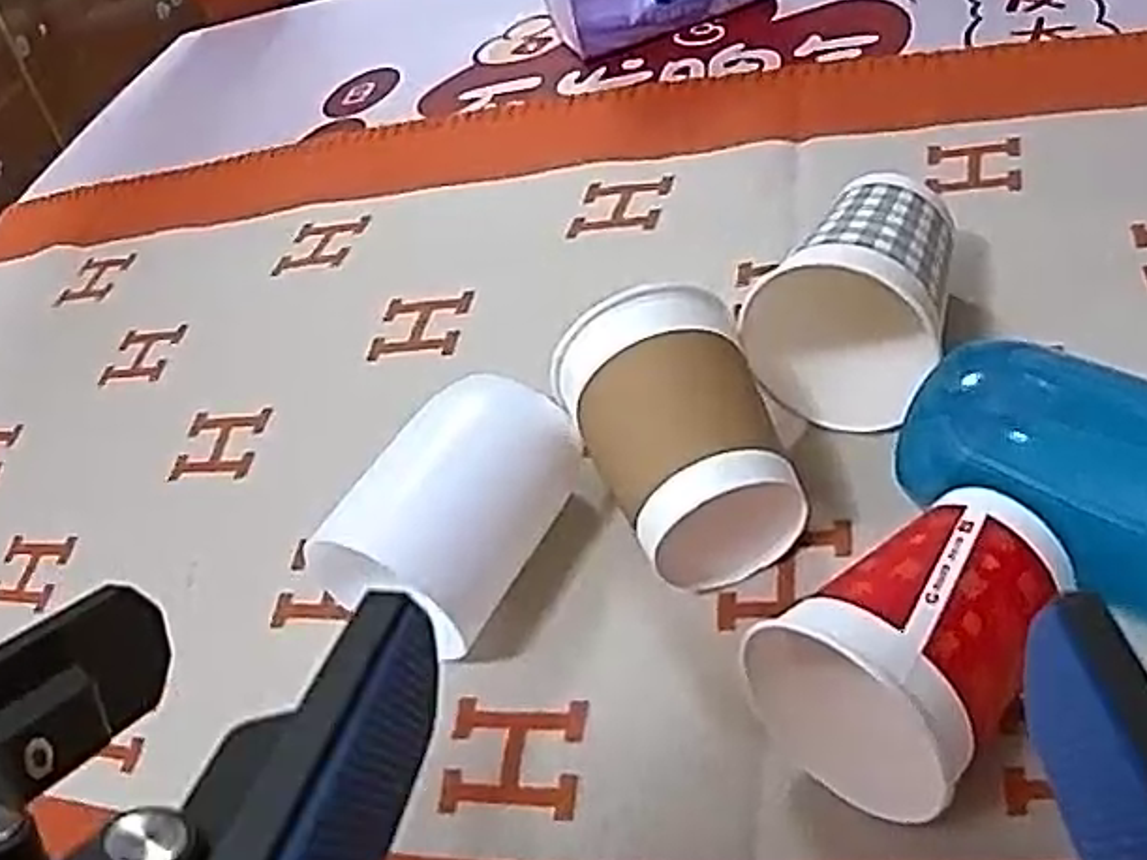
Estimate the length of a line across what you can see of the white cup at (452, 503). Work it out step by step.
Physical size: about 6.3 cm
Endpoints: (379, 454), (529, 556)
Size in the image = sqrt((529 - 379)^2 + (556 - 454)^2) = 181 px
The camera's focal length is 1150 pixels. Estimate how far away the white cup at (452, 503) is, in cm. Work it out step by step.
Depth = focal length * physical size / size in the image = 1150 * 6.3 / 181 = 40.0 cm
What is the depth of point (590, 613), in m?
0.381
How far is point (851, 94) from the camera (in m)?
0.608
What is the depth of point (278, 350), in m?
0.536
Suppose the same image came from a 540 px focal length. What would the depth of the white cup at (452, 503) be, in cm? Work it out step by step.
Depth = focal length * physical size / size in the image = 540 * 6.3 / 181 = 18.8 cm
